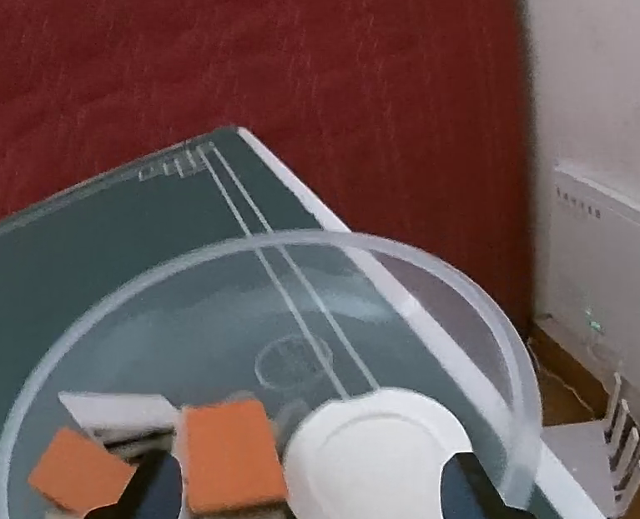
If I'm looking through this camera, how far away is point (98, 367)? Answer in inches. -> 10 inches.
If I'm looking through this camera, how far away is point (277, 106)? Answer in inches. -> 26 inches.
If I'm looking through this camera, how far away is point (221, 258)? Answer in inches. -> 11 inches.
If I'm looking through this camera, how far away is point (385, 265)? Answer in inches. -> 10 inches.
